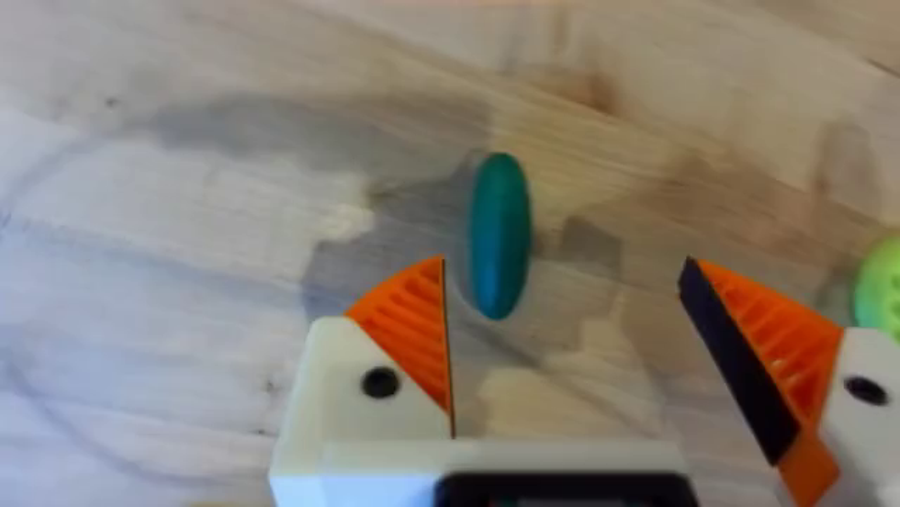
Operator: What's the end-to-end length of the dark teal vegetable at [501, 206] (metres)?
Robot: 0.09 metres
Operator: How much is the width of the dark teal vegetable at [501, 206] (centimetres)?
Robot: 3 centimetres
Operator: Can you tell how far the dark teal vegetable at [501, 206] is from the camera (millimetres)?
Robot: 263 millimetres
